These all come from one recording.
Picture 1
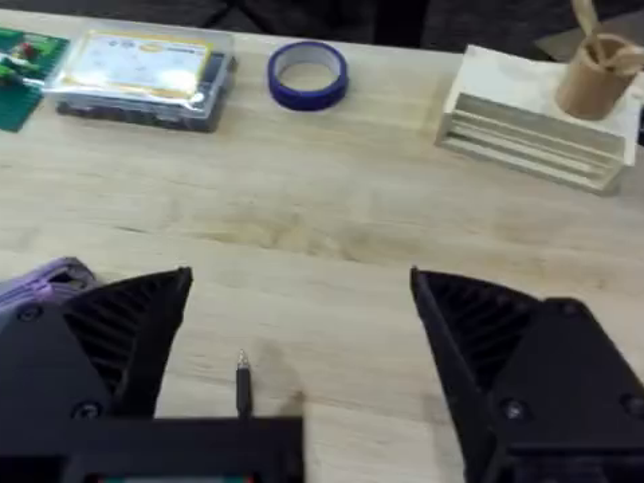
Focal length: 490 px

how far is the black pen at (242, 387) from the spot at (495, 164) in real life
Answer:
roughly 35.2 cm
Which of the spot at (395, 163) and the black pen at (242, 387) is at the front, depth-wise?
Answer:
the black pen at (242, 387)
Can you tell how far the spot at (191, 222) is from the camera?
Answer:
roughly 49.7 cm
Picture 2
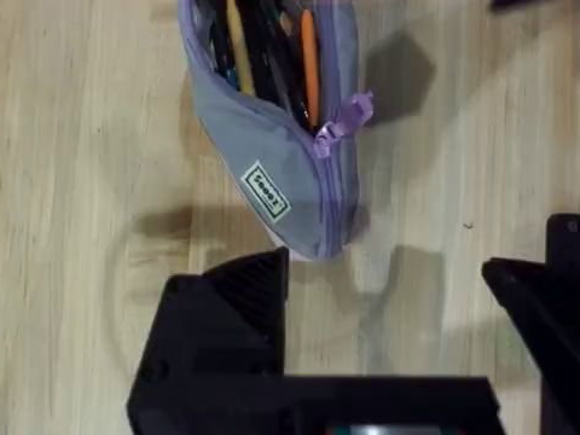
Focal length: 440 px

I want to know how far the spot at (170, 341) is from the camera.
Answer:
roughly 12.5 cm
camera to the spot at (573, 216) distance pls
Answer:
roughly 35.8 cm
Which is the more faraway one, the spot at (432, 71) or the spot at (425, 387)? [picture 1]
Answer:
the spot at (432, 71)
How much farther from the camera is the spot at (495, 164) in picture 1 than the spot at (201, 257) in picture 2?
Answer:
19.7 cm
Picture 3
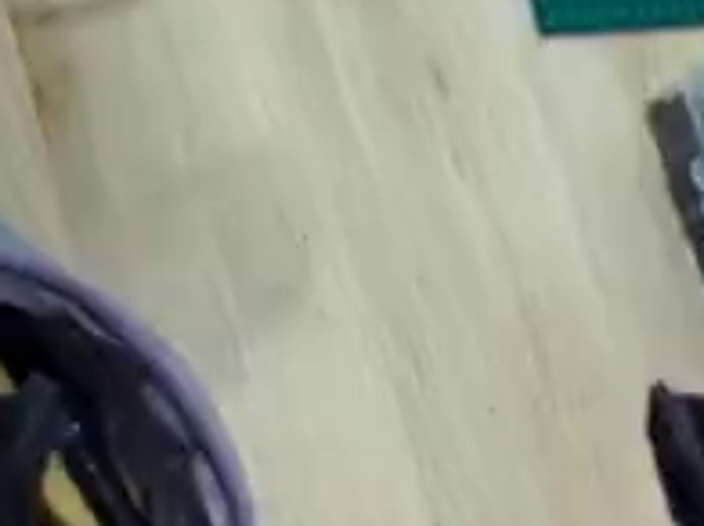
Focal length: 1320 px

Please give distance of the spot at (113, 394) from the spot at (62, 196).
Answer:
roughly 10.1 cm
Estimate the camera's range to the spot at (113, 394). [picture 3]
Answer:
roughly 33.8 cm
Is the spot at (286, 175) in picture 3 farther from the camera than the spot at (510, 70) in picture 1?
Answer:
no
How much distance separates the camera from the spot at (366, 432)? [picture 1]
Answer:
roughly 40.2 cm
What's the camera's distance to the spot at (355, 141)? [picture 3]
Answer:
roughly 46.3 cm
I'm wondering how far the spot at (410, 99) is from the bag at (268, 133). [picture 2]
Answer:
roughly 14.9 cm
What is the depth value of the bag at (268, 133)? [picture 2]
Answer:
roughly 27.4 cm
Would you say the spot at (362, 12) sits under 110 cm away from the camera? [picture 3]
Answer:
yes
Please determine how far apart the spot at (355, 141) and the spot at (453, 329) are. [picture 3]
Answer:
roughly 7.4 cm
